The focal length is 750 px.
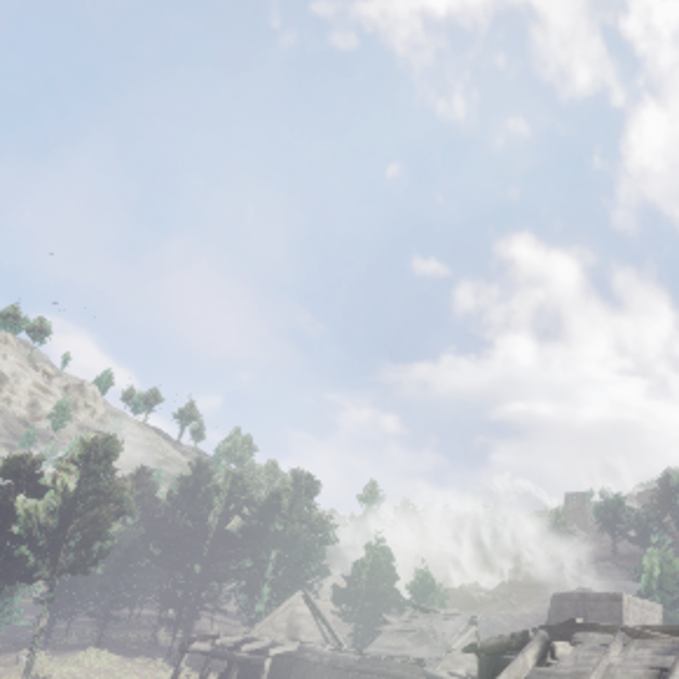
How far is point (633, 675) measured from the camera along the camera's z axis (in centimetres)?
1796

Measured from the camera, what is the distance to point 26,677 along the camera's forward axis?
48.0 metres

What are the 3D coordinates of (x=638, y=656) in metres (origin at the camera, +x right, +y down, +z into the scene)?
(7.64, 7.88, 18.66)

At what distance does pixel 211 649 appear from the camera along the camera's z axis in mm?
50613

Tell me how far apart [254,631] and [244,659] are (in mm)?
4504

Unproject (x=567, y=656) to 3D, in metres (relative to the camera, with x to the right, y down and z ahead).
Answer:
(6.24, 8.25, 20.00)

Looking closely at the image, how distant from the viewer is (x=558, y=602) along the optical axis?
133ft

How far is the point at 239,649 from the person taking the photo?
162ft

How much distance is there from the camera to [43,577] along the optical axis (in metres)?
48.8

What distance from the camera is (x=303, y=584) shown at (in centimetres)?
7540

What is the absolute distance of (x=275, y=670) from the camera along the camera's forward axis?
49.8m

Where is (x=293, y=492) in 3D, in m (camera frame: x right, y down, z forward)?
(-2.78, 13.37, 71.63)

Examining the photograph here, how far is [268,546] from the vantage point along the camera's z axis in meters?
69.6
